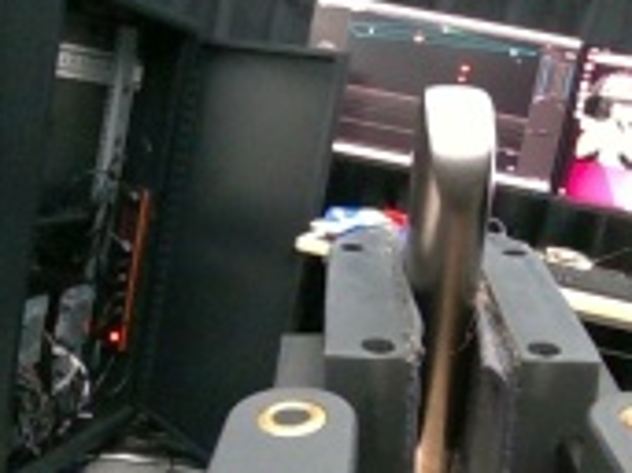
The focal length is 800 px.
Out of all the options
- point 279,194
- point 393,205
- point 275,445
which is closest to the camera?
point 275,445

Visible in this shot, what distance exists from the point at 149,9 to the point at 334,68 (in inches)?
18.06

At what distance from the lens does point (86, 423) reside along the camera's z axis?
1.985 m

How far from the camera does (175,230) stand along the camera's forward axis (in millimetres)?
2090

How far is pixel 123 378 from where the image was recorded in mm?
2119

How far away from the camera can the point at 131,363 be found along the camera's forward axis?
2.133 m

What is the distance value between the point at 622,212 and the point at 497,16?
0.611 metres

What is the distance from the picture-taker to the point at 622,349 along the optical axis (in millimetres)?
1832

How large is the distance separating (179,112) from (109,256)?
414mm

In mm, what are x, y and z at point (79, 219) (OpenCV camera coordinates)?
(-580, -39, 2011)

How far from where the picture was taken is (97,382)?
2.033 metres

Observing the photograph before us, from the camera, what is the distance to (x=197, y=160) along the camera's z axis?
202.7cm

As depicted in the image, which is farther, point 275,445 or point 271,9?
point 271,9

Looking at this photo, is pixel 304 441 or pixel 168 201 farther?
pixel 168 201

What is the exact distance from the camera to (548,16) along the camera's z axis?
1.980m

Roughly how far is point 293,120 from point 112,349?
0.815m

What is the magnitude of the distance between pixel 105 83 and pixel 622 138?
1.245 meters

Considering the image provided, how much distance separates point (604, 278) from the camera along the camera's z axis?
60.70 inches

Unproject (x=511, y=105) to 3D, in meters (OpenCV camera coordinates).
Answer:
(0.438, -0.292, 1.782)

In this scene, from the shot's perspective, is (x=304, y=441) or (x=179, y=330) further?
(x=179, y=330)

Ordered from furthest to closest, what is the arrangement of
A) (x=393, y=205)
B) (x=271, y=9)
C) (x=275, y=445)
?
(x=271, y=9) → (x=393, y=205) → (x=275, y=445)

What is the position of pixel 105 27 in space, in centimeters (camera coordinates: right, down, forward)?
(-51.1, -50.7, 200.5)

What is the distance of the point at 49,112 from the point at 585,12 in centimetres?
127.7
